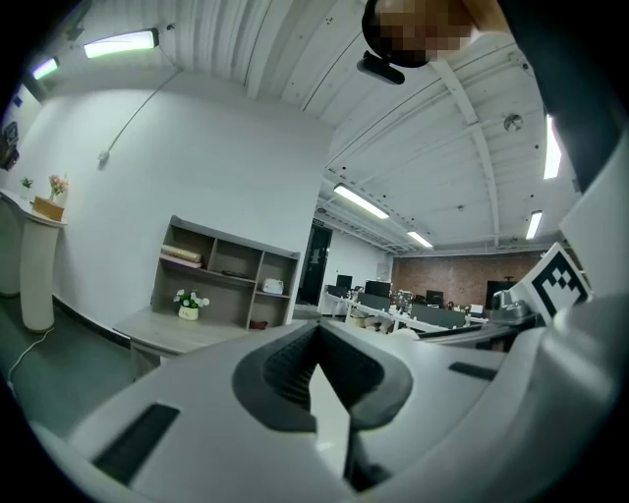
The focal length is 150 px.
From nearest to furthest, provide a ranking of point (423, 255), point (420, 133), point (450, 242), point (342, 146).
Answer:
point (420, 133), point (342, 146), point (450, 242), point (423, 255)

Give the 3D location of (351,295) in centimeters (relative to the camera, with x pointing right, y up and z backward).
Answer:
(83.3, -103.2, -334.8)

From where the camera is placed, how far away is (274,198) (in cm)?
106.5

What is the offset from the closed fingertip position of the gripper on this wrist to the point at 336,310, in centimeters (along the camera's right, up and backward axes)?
(61.0, -172.3, -409.8)

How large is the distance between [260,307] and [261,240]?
0.474 meters

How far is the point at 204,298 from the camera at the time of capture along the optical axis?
0.806 m

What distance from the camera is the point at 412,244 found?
14.365 ft

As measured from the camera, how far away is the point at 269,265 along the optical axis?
1.033m

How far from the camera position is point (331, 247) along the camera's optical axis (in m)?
4.275

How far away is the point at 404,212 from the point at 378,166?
153.7 centimetres

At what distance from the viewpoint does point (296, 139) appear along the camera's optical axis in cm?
117.4

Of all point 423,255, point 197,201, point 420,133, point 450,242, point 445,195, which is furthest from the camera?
point 423,255

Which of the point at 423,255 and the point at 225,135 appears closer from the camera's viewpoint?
the point at 225,135

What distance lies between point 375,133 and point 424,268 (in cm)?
470.8

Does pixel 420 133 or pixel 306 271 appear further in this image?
pixel 306 271

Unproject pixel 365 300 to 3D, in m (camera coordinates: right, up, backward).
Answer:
(0.981, -0.973, -2.792)

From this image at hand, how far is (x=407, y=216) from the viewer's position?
309.1 cm

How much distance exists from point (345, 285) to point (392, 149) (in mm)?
2954

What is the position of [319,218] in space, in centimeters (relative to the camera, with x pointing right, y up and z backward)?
(9.9, 80.0, -354.9)

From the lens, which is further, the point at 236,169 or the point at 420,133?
the point at 420,133

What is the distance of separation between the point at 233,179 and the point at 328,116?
4.166 feet

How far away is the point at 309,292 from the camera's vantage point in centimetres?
416.3

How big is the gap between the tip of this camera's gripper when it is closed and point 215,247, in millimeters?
908

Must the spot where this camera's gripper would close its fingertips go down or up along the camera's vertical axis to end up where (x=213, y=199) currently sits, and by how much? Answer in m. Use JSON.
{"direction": "up", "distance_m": 0.399}

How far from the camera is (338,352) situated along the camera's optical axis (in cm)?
8.4

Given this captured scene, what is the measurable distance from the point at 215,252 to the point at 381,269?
210.89 inches

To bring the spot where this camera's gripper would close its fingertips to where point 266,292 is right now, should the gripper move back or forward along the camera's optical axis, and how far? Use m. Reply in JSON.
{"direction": "forward", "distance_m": 0.807}
